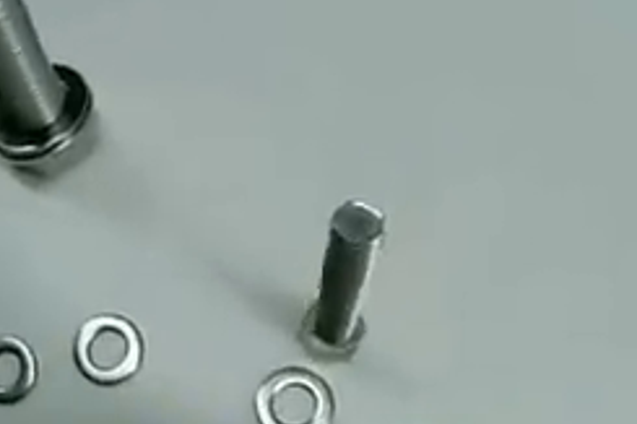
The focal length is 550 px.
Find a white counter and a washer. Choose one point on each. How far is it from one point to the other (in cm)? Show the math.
White counter: at (578, 50), depth ≈ 19.8 cm
Washer: at (295, 407), depth ≈ 13.1 cm
Gap in the image plane ≈ 16.4 cm
Depth gap = 19.8 - 13.1 = 6.7 cm
Distance = √(gap in the image plane² + depth gap²) = √(16.4² + 6.7²) = 17.7 cm
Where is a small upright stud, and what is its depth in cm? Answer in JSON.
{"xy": [347, 277], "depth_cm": 10.0}
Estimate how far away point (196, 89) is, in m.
0.183
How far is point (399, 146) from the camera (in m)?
0.171
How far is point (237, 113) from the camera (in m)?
0.177
